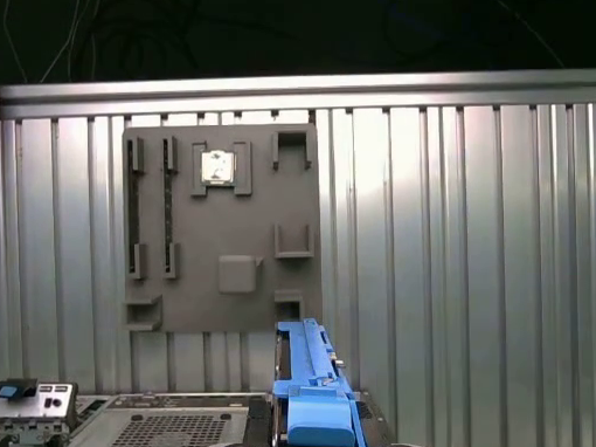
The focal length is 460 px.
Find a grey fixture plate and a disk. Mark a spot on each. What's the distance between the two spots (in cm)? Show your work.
Grey fixture plate: at (220, 232), depth ≈ 48.5 cm
Disk: at (311, 407), depth ≈ 13.0 cm
Gap across the image ≈ 9.5 cm
Depth gap = 48.5 − 13.0 = 35.5 cm
Distance = √(gap across the image² + depth gap²) = √(9.5² + 35.5²) = 36.7 cm
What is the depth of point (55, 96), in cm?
49.4
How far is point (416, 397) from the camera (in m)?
0.49
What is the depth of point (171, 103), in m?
0.49
